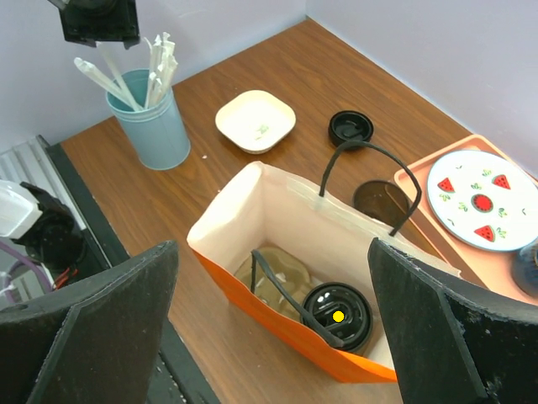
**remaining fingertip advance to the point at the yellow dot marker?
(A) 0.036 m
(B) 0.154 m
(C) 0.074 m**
(C)

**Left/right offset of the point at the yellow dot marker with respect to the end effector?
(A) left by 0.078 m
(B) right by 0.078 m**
(B)

